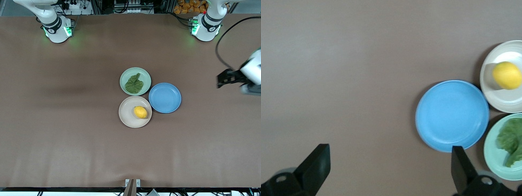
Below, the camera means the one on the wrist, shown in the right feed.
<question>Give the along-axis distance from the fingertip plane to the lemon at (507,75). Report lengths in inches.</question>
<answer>13.6 in</answer>
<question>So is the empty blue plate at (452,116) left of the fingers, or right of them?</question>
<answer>Right</answer>
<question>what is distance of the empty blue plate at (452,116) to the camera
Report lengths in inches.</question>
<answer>22.1 in</answer>
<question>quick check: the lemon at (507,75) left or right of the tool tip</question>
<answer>Right</answer>
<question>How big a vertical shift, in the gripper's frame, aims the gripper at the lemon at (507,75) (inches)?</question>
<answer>Up: 1.5 in</answer>
